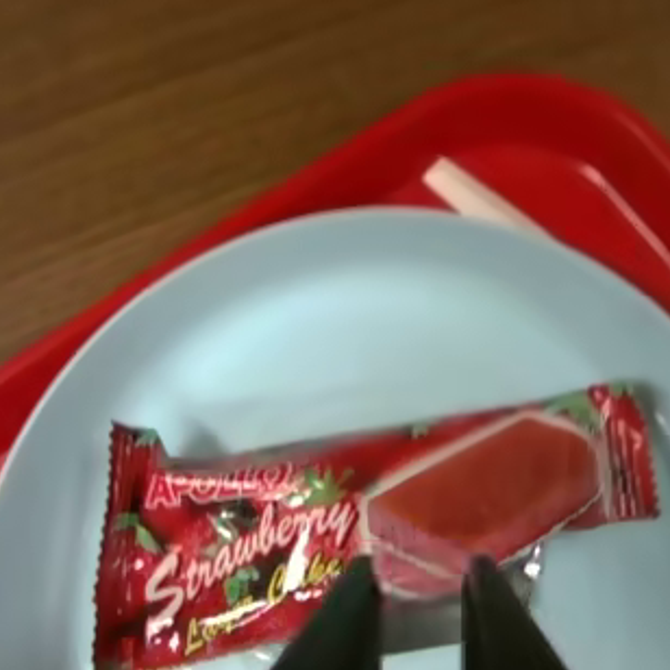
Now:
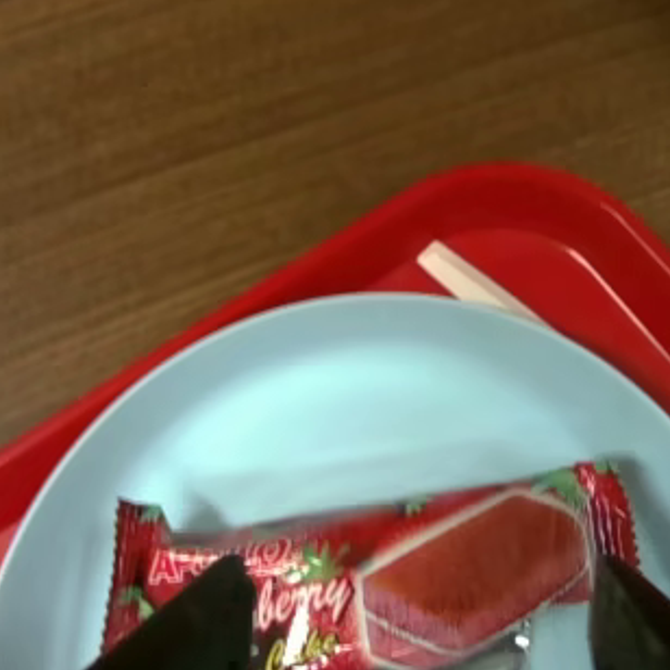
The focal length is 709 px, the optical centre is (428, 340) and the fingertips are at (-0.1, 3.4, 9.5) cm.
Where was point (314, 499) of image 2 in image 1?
[316, 424]
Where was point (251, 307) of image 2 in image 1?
[247, 225]
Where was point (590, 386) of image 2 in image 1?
[605, 309]
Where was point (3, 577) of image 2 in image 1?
out of view
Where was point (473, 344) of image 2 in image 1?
[482, 265]
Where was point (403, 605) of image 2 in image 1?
[409, 529]
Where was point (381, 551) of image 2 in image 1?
[387, 474]
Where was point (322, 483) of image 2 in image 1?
[324, 408]
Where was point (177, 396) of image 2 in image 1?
[170, 319]
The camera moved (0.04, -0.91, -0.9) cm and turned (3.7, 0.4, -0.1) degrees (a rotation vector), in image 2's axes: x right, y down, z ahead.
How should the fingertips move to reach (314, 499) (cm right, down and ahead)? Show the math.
Match in image 1: (316, 424)
Lens distortion: small
Without the rotation = (316, 424) rotated by (-3.7, -0.4, 0.1) degrees = (310, 471)
Parallax in y = 471 - 499 = -28 px
Pixels from centre = 471 - 340 = 131 px
Depth = (focal length × move down - pixels from centre × move ahead) / parallax = (709 × (-0.91) - 131 × (-0.9)) / (-28) = (-645.19 - (-117.9)) / (-28) = -527.29 / (-28) = 18.8 cm
Right of the camera = (x - centre x) × depth / focal length = (314 - 428) × 18.8 / 709 = -3.0 cm
Down from the camera = (y - centre y) × depth / focal length = (499 - 340) × 18.8 / 709 = 4.2 cm
From the fingertips = (right, down, depth) - fingertips = (-3.0, 4.2, 18.8) - (-0.1, 3.4, 9.5) = (-2.9, 0.8, 9.3) cm
Between the fingers? no
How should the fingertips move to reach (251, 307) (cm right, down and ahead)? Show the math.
Match in image 1: (247, 225)
Lens distortion: small
Without the rotation = (247, 225) rotated by (-3.7, -0.4, 0.1) degrees = (243, 271)
Parallax in y = 271 - 307 = -36 px
Pixels from centre = 271 - 340 = -69 px
Depth = (focal length × move down - pixels from centre × move ahead) / parallax = (709 × (-0.91) - (-69) × (-0.9)) / (-36) = (-645.19 - 62.1) / (-36) = -707.29 / (-36) = 19.6 cm
Right of the camera = (x - centre x) × depth / focal length = (251 - 428) × 19.6 / 709 = -4.9 cm
Down from the camera = (y - centre y) × depth / focal length = (307 - 340) × 19.6 / 709 = -0.9 cm
From the fingertips = (right, down, depth) - fingertips = (-4.9, -0.9, 19.6) - (-0.1, 3.4, 9.5) = (-4.8, -4.3, 10.1) cm
Between the fingers? no
